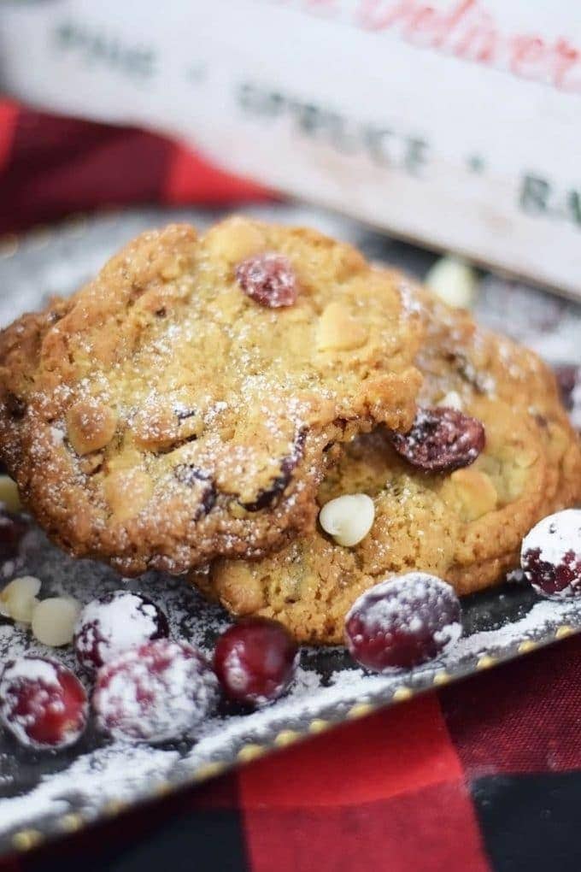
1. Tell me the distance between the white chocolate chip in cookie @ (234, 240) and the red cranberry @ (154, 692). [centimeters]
7.5 cm
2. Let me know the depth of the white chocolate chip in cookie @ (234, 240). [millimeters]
231 mm
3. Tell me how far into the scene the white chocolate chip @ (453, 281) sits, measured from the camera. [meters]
0.294 m
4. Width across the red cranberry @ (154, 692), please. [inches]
0.5 in
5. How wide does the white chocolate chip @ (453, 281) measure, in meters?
0.009 m
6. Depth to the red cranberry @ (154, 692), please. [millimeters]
198 mm
